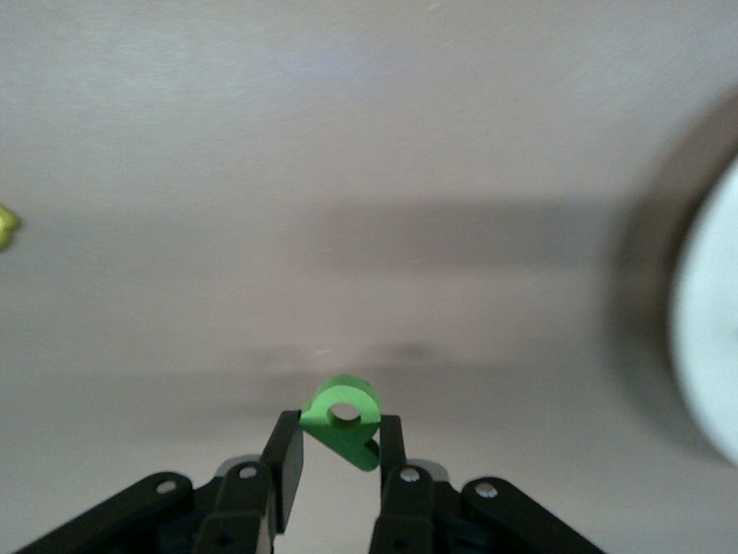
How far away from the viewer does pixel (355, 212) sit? Approx. 7.5 inches.
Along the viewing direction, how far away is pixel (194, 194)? Approx. 7.4 inches.
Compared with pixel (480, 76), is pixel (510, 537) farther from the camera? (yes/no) No.
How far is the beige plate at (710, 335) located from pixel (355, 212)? Approx. 6.5 inches.
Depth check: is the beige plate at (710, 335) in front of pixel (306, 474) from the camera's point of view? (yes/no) Yes.
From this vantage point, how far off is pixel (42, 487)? Approx. 9.0 inches.
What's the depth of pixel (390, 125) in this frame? Approx. 7.1 inches.
